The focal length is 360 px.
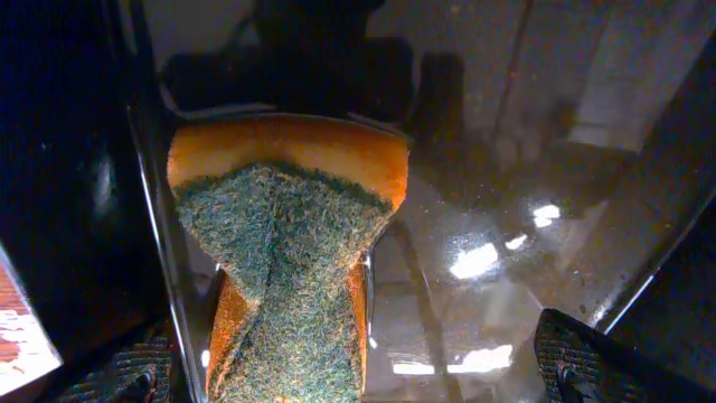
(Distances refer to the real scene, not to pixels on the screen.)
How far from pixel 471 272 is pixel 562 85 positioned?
0.226 ft

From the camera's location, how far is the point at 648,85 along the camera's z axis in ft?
0.322

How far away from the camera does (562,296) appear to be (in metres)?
0.145

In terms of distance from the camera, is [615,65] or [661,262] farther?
[661,262]

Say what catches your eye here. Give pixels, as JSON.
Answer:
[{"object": "sponge", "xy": [286, 246]}]

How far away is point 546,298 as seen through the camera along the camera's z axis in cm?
14.5

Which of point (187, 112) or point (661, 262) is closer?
point (187, 112)

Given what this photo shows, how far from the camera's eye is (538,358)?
95mm

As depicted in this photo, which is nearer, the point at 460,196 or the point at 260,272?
the point at 260,272

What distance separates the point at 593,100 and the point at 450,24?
0.155 feet

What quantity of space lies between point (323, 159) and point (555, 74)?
6.9 centimetres

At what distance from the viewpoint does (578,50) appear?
9.2cm

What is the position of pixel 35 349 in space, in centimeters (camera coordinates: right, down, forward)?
(-12.5, 5.7, 13.9)

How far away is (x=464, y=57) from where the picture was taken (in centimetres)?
9.0

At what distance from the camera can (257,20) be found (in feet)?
0.265

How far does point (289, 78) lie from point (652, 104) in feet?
0.331

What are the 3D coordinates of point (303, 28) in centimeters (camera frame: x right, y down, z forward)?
(-1.3, -4.0, 8.3)

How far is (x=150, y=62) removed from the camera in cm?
8.3
